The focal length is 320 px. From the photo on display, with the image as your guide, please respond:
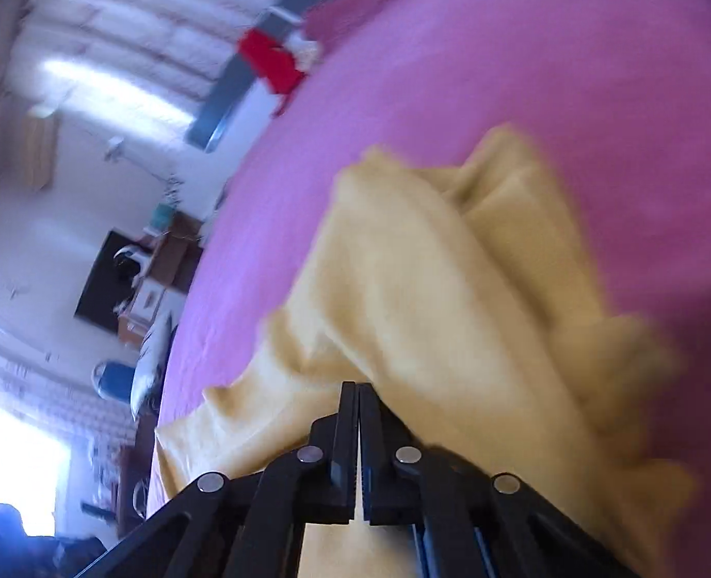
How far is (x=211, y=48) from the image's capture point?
3.737ft

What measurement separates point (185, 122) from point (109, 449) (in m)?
1.880

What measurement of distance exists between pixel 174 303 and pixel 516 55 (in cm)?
200.7

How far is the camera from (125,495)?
95.0 centimetres

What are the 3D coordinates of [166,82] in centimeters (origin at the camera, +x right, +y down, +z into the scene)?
(-102.6, -113.5, 123.2)

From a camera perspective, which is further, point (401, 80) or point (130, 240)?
point (130, 240)

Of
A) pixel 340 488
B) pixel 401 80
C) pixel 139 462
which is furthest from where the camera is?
pixel 139 462

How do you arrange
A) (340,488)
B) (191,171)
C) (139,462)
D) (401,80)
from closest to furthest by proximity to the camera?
1. (340,488)
2. (401,80)
3. (139,462)
4. (191,171)

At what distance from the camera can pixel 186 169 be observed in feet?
5.523

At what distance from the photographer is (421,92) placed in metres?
0.259

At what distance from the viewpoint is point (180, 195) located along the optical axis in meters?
1.836

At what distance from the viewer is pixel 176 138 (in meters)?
1.523

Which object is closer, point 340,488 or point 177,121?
point 340,488

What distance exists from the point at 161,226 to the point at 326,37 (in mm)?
1618

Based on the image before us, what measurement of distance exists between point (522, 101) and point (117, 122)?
7.163 ft

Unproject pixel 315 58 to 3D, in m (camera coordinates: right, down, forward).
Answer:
(-0.179, -1.010, 1.120)

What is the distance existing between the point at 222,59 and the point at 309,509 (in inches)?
70.54

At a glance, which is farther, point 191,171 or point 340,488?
point 191,171

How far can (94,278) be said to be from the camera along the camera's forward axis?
1.681 metres

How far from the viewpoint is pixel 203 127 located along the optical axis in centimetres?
148.1

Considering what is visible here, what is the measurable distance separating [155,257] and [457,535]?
220.7 cm

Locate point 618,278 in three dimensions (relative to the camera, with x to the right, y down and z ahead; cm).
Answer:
(9.3, -0.5, 8.5)

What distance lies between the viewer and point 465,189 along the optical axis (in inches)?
5.87
